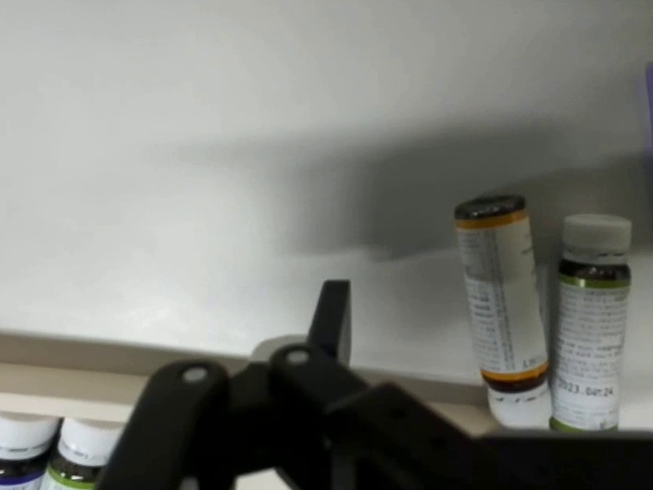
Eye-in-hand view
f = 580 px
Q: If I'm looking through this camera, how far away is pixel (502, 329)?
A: 18.4 centimeters.
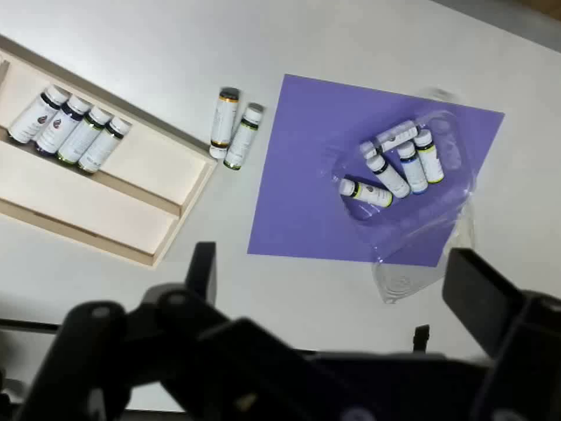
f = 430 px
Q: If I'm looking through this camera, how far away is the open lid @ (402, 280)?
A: 73.5 centimeters.
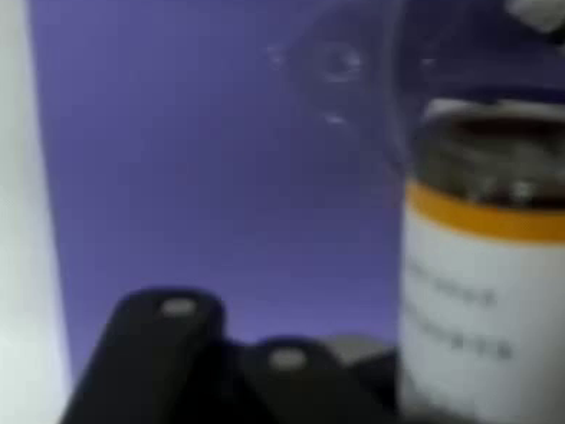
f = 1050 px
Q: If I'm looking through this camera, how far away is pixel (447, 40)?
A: 32.4 centimeters.
